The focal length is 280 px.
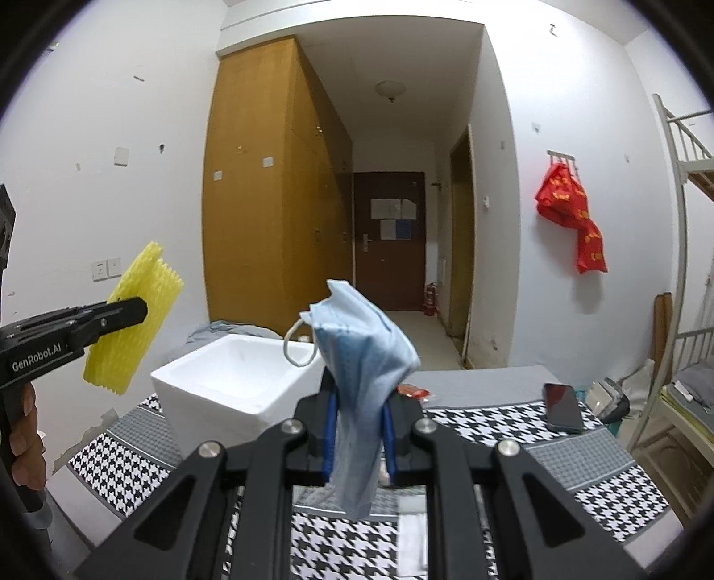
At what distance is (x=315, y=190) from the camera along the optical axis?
2011 millimetres

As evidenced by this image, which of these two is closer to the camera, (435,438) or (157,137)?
(435,438)

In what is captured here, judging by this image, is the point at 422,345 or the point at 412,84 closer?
the point at 412,84

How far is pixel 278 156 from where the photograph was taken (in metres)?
1.352

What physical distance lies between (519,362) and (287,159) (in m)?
1.771

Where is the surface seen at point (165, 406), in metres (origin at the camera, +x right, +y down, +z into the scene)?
(-0.233, 0.125, 0.255)

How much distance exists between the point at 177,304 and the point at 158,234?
1.369 ft

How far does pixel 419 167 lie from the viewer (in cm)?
354.5

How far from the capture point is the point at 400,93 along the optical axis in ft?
6.723

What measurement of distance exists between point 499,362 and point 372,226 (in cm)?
287.0

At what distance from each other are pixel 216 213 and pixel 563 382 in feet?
7.909

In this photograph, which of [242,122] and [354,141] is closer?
[242,122]

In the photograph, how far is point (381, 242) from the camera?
387.7 cm

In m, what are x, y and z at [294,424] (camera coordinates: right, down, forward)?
(-0.020, 0.039, 0.080)

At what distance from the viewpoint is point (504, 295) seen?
1.429 m

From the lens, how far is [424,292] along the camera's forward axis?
3943 millimetres

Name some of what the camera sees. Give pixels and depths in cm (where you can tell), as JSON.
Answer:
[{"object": "red bag", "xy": [571, 214], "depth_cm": 100.2}, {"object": "black-and-white houndstooth cloth", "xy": [580, 451]}, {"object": "small red packet", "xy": [413, 391]}, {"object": "light blue face mask", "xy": [362, 357], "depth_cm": 9.9}, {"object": "white foam box", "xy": [232, 384], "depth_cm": 38.8}, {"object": "black phone", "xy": [562, 408], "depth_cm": 38.1}]

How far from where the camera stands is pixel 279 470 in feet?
0.200
